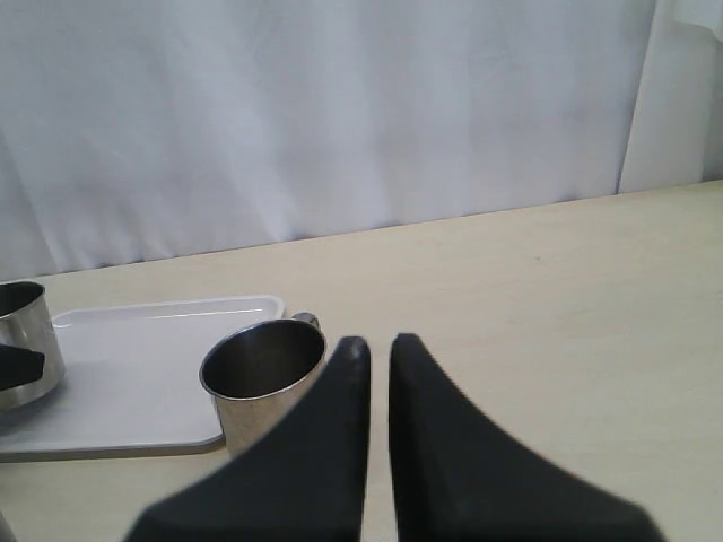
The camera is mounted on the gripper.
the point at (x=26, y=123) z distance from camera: 64.9 centimetres.
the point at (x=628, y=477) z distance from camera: 34.1 centimetres.
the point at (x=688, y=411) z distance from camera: 38.0 centimetres.
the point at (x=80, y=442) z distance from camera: 43.2 centimetres.
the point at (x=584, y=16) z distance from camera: 61.7 centimetres.
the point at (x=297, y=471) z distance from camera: 6.5 centimetres.
